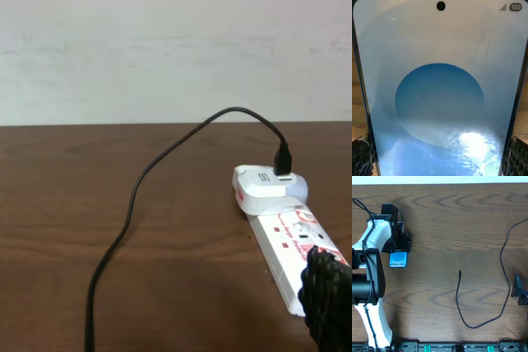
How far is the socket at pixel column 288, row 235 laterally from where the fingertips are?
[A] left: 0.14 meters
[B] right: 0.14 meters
B
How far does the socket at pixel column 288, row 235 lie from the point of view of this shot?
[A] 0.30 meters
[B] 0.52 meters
A
